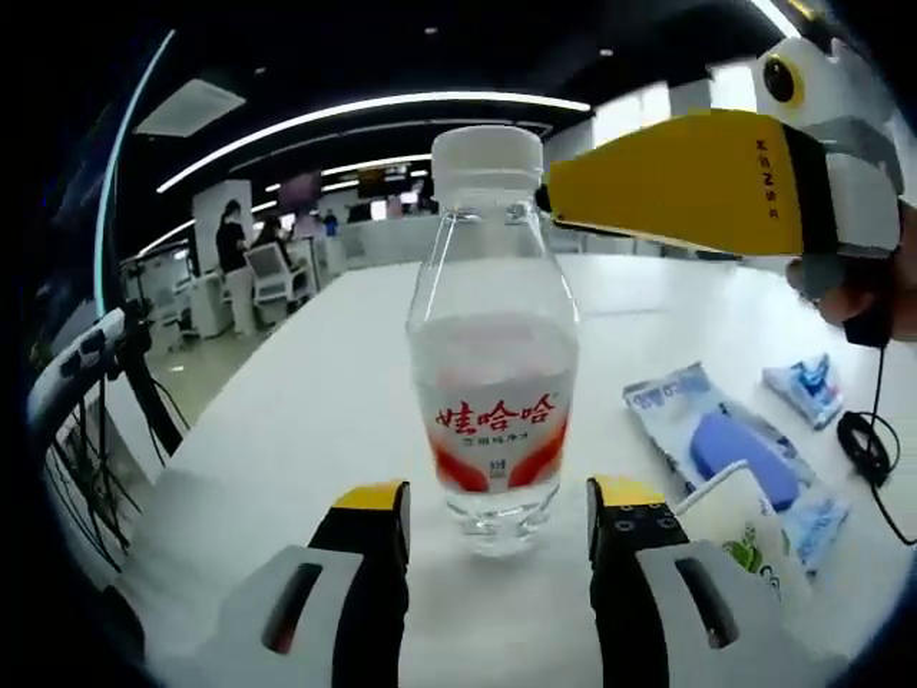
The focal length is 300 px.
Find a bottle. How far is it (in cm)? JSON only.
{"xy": [492, 321], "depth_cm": 7.4}
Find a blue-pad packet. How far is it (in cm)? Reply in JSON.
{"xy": [677, 404], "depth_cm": 21.5}
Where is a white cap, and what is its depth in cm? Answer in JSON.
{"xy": [476, 158], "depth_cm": 6.4}
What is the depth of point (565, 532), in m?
0.14
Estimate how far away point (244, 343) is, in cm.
236.8
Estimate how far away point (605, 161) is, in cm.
6.0
